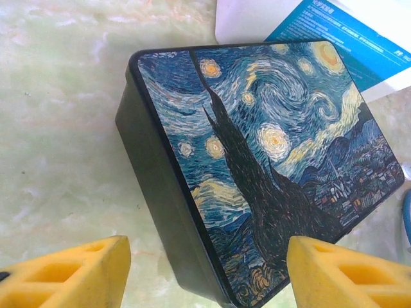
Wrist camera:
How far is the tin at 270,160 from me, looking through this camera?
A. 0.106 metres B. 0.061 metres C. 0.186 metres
C
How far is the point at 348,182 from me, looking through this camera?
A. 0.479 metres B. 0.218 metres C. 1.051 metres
B
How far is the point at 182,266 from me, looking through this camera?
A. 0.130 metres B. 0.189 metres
B
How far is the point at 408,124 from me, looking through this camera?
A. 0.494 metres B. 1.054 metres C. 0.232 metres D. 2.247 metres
A
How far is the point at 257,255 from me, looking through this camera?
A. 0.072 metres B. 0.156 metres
B
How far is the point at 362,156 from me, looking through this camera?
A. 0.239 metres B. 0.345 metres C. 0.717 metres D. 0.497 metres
A
